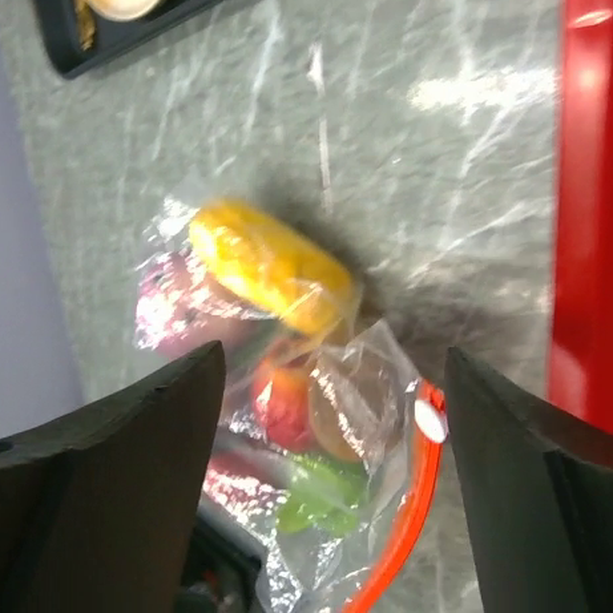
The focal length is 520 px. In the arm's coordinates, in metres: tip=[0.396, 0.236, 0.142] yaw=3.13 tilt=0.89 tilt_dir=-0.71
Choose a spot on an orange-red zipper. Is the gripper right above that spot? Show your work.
Orange-red zipper: at (432, 450)
Where the gripper would land: (530, 264)
Offset right in the image ~ 0.011 m (measured parallel to the ground, though from here the point appears left of the landing spot)
Offset up in the image ~ -0.048 m
Image right, in the arm's axes = (cos(yaw), sin(yaw)) = (cos(3.13), sin(3.13)) = (-1.000, 0.012)
Image up, in the arm's axes = (-sin(yaw), cos(yaw)) = (-0.012, -1.000)
Move = offset right * image right + offset up * image up = 0.011 * (-1.000, 0.012) + (-0.048) * (-0.012, -1.000) = (-0.010, 0.048) m
New position = tip + move = (0.396, 0.236) + (-0.010, 0.048) = (0.386, 0.284) m
Distance to move = sqrt((-0.010)**2 + 0.048**2) = 0.049 m
Lined up (within 0.02 m)? 0.049 >= 0.02, so no
